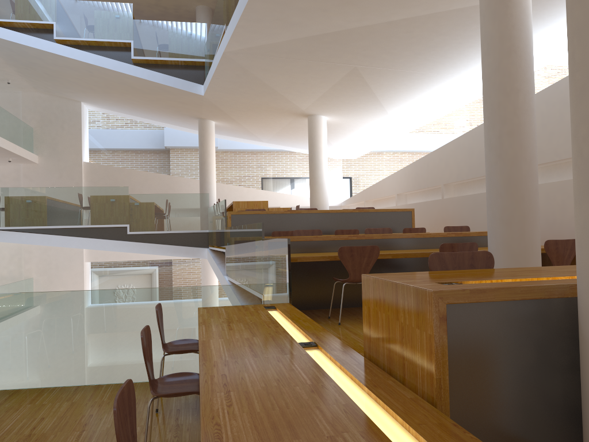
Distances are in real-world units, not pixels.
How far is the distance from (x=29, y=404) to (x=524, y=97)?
15.0 feet

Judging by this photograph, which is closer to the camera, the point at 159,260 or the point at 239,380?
the point at 239,380

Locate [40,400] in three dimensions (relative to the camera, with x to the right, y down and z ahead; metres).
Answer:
(-1.89, 1.33, 3.79)

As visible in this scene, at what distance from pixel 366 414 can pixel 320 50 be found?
6.42 m

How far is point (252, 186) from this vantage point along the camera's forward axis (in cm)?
1554

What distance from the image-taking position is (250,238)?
6052 mm

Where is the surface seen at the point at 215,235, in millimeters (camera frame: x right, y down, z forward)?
(-1464, 272, 9445)

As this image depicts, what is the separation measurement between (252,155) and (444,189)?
7595mm

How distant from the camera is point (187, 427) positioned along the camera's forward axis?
10.4ft

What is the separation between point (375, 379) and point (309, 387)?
0.91 feet

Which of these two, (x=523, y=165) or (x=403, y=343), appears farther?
(x=523, y=165)

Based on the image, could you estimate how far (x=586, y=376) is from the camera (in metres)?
1.63

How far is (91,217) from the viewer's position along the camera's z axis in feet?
33.4

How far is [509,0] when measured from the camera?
4339 mm

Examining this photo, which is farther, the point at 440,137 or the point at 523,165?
the point at 440,137

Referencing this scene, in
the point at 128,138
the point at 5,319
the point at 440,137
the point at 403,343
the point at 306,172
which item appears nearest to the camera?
the point at 403,343

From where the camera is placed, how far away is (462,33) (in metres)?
6.52

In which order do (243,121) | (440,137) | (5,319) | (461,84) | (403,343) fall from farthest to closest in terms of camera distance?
(243,121)
(440,137)
(461,84)
(5,319)
(403,343)

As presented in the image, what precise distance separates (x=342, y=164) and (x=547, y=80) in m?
9.51

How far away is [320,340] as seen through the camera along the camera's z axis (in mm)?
2774

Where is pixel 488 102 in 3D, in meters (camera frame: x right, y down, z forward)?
(1.70, -1.04, 4.47)

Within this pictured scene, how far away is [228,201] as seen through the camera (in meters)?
15.1

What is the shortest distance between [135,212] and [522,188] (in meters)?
7.94
